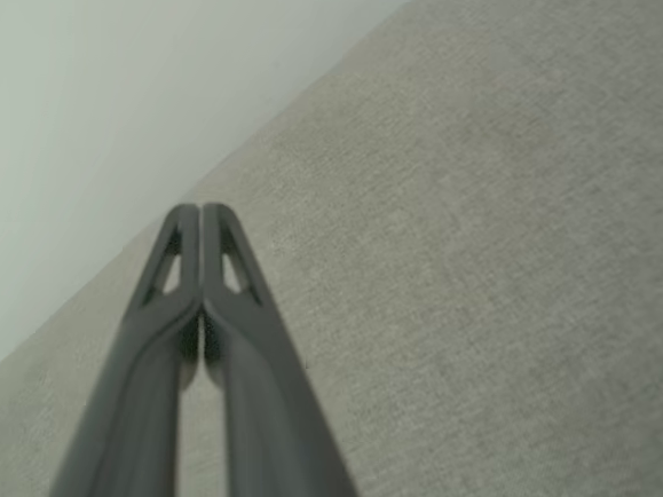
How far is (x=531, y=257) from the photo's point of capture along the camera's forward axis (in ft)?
0.729

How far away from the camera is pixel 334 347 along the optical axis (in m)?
0.251

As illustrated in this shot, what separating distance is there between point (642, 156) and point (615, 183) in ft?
0.042

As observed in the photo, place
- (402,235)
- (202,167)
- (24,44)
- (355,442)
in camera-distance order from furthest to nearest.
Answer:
1. (202,167)
2. (24,44)
3. (402,235)
4. (355,442)

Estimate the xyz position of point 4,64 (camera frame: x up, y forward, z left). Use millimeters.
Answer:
(205, 552, 362)

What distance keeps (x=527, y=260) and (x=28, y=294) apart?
746 millimetres

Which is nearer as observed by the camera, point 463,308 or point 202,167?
point 463,308

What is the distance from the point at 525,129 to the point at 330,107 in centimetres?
15.3

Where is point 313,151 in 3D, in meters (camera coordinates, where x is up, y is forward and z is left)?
(0.061, 0.359, 0.011)

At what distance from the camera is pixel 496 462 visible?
192 millimetres

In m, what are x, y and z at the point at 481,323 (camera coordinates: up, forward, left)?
(-0.025, 0.218, -0.051)

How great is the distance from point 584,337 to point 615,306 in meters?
0.013

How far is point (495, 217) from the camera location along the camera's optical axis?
0.786 feet

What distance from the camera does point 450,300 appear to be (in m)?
0.230

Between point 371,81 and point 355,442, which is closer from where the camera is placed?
point 355,442

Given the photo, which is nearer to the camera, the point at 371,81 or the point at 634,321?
the point at 634,321

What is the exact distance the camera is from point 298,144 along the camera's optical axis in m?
0.382

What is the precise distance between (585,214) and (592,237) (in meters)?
0.010

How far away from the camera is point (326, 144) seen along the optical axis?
355 millimetres

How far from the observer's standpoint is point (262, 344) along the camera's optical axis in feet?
0.253

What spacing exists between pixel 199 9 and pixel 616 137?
0.466 metres

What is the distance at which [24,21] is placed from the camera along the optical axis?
53.0 centimetres

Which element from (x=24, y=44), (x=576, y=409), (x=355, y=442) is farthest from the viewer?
(x=24, y=44)
